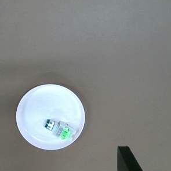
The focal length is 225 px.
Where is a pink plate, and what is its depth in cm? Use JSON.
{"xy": [36, 130], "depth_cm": 61.4}
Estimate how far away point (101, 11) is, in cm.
57.9
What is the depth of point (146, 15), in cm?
58.0
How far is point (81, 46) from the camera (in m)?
0.59
